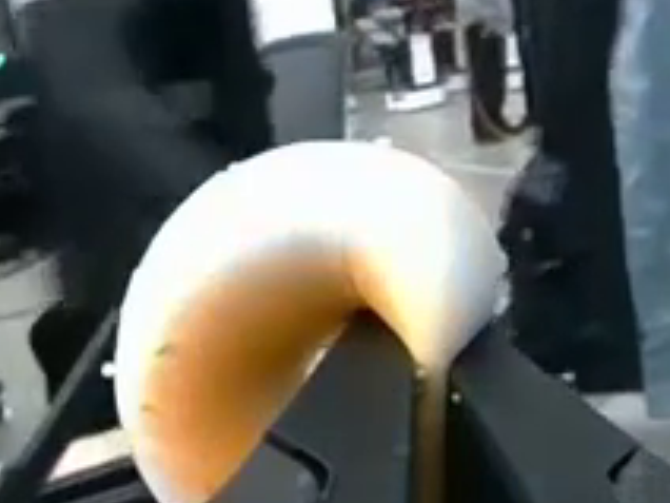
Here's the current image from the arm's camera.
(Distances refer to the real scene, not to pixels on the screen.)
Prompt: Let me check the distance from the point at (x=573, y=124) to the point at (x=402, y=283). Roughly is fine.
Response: approx. 73 cm

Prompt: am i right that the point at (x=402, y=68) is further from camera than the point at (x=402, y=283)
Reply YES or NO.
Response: YES

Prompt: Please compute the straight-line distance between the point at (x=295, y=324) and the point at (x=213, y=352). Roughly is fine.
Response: approx. 1 cm

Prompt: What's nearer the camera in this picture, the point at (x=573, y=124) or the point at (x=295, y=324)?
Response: the point at (x=295, y=324)

